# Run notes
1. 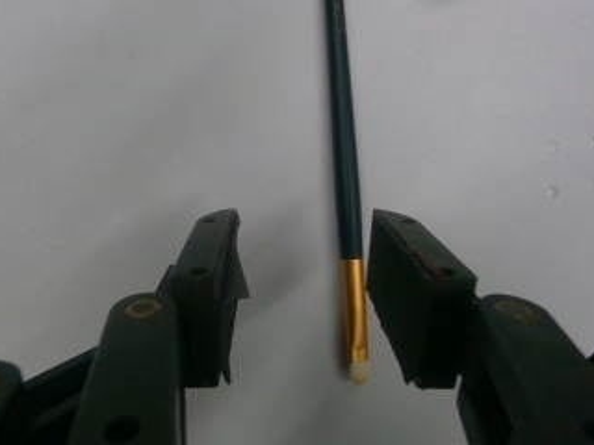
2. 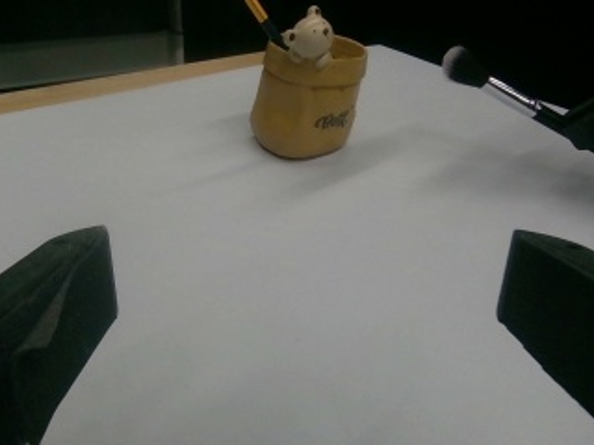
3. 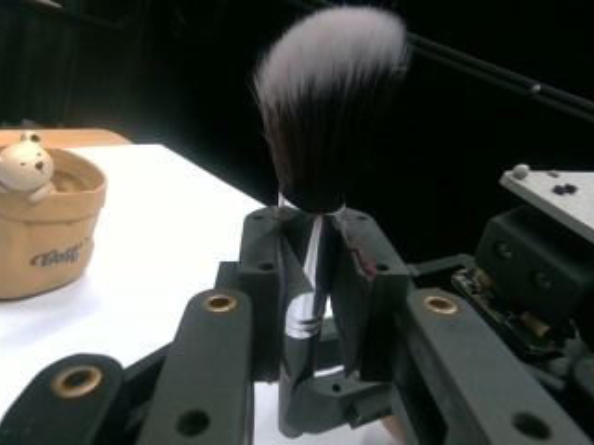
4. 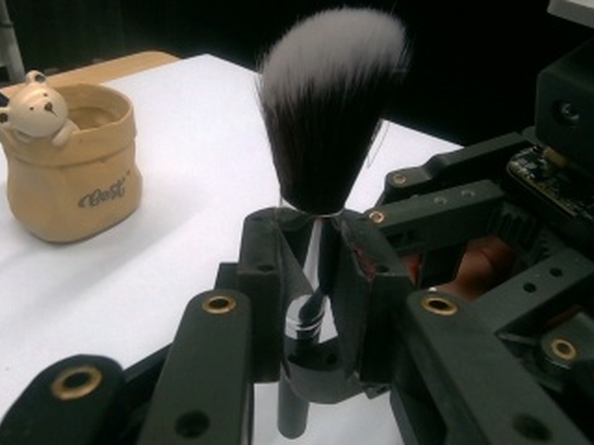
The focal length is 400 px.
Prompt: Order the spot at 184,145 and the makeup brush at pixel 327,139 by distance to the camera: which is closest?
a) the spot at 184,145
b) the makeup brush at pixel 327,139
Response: b

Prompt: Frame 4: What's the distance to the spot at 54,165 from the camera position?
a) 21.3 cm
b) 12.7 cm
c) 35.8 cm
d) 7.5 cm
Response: a

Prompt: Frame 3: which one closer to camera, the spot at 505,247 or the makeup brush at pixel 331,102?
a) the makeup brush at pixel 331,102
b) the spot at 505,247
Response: a

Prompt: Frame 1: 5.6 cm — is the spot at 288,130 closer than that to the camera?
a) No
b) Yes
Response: a

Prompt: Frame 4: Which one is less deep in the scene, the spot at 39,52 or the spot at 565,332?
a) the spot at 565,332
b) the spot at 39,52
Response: a

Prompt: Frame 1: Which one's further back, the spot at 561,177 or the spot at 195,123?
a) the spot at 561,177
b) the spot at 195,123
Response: a

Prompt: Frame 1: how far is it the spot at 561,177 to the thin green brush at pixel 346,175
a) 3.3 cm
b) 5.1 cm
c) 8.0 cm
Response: c

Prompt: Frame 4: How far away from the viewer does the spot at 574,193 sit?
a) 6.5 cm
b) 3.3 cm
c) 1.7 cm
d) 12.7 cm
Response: d

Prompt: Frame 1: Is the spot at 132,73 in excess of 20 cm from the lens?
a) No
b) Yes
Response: a

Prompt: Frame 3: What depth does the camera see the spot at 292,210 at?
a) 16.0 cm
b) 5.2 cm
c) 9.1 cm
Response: c

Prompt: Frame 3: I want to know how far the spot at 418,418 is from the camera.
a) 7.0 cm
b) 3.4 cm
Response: a

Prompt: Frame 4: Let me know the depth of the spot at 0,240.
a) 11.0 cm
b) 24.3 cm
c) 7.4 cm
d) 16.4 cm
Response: b

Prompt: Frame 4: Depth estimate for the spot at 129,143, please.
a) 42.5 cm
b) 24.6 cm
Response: b

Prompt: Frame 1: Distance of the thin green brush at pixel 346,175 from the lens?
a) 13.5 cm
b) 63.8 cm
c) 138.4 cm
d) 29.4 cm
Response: a

